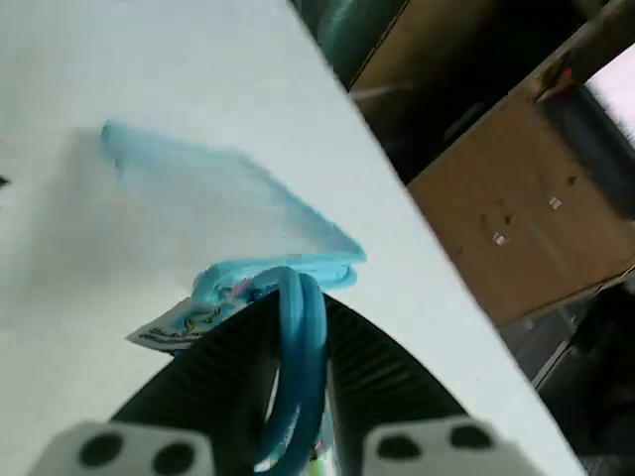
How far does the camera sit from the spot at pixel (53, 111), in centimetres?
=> 36.7
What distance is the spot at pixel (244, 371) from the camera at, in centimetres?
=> 9.8
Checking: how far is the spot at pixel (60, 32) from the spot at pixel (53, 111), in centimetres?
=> 8.9
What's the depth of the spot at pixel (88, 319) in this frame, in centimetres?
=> 31.4
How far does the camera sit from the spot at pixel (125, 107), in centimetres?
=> 40.0
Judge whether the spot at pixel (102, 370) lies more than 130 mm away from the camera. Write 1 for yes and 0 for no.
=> 1
